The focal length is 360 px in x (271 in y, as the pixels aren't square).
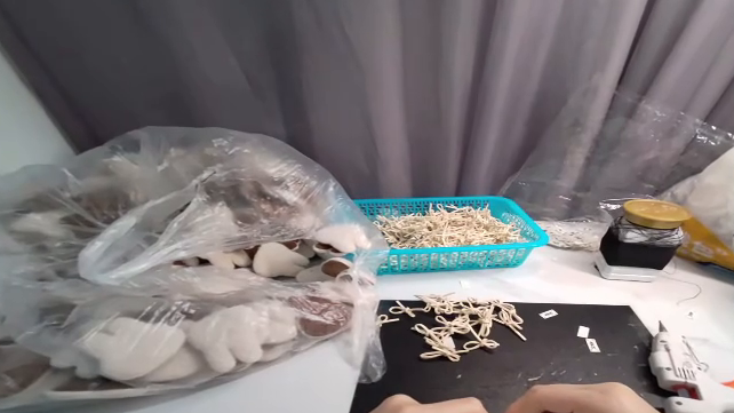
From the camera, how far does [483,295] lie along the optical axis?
392 mm

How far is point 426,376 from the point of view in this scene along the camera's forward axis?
29.0 centimetres

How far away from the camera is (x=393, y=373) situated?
30.0cm

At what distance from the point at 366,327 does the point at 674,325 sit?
338 mm

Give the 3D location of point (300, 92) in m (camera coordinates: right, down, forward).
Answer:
(-0.086, -0.208, 0.619)

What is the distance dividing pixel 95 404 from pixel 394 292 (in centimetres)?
27.9

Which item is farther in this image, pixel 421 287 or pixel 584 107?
pixel 584 107

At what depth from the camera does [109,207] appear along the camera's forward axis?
0.52 m

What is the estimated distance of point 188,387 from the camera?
0.30 meters

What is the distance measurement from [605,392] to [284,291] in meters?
0.29

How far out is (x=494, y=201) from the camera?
595 mm

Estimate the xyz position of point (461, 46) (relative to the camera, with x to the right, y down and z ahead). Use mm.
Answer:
(124, -257, 504)

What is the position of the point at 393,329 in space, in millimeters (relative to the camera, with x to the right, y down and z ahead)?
(25, 166, 354)

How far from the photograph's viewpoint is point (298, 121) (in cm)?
64.8

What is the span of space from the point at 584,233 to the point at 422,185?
0.29m

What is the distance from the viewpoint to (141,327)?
310 millimetres

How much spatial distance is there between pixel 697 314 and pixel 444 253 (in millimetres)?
316

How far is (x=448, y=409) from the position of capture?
6.82 inches

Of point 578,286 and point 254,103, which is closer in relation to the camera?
point 578,286

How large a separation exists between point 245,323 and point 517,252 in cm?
32.5

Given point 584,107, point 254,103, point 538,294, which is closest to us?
point 538,294

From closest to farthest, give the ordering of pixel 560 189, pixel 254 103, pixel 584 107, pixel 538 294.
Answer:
pixel 538 294 → pixel 584 107 → pixel 560 189 → pixel 254 103
